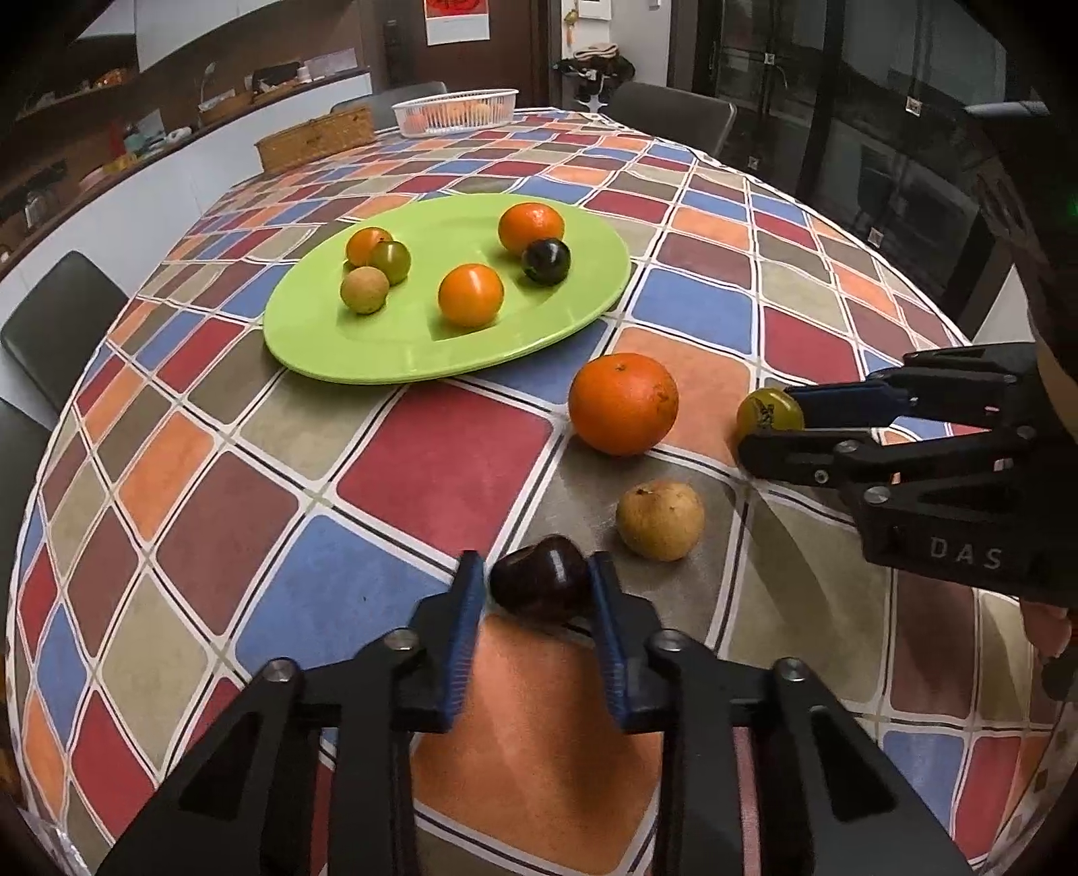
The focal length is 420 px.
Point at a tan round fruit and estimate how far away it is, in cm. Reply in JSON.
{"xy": [660, 519], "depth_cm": 11.6}
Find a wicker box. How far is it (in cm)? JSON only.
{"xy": [313, 138], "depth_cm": 56.2}
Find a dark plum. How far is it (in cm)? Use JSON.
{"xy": [538, 585], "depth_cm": 10.8}
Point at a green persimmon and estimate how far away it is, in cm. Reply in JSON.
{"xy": [768, 412], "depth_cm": 13.9}
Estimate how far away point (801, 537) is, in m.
0.132
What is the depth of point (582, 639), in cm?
11.7
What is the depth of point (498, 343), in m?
0.168
